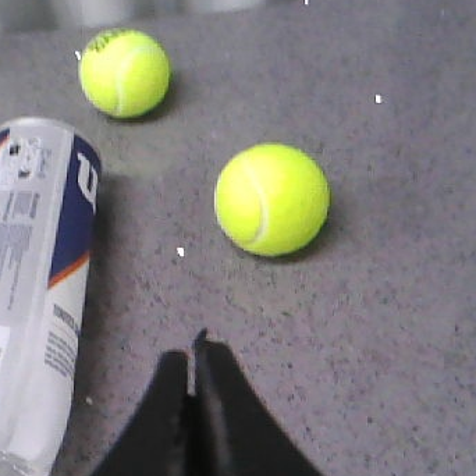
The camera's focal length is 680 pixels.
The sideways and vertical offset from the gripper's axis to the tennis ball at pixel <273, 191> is 0.045 meters to the right and 0.052 meters down.
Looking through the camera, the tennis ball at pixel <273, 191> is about 0.380 meters away.
